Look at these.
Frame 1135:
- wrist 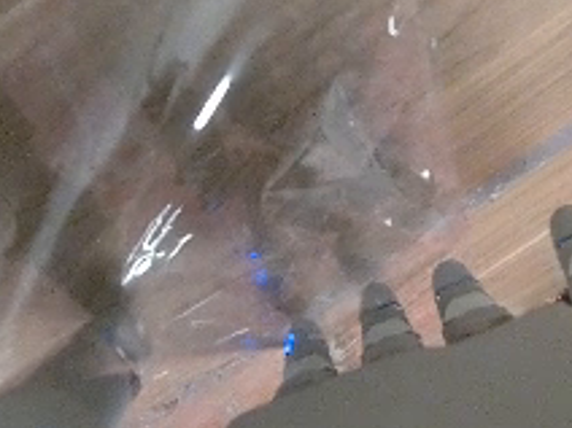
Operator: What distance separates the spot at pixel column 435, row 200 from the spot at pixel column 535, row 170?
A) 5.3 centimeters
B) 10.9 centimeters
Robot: A)
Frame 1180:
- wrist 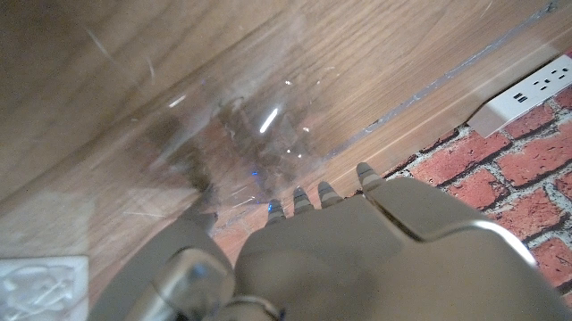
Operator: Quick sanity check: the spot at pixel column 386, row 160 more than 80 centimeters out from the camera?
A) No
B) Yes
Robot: A)
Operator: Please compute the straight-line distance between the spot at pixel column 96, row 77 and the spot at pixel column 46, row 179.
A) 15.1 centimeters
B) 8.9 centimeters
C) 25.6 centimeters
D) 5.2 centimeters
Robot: D)
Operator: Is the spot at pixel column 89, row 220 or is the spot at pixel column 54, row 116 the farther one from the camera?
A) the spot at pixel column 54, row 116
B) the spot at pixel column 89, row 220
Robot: B)
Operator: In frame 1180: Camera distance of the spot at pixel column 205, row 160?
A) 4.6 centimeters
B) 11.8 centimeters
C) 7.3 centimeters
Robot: B)
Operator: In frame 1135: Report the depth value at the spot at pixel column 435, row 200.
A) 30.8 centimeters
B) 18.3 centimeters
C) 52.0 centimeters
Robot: B)
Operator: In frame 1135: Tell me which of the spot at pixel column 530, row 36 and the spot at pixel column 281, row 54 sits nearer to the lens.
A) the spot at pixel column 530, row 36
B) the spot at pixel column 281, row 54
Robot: B)
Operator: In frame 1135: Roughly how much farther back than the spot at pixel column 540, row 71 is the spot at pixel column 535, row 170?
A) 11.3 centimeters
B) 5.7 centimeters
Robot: B)
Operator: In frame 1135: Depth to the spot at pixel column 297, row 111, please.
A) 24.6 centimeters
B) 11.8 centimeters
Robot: B)
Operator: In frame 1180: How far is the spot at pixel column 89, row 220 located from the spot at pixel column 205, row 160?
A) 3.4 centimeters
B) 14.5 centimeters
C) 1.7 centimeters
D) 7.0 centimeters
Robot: D)
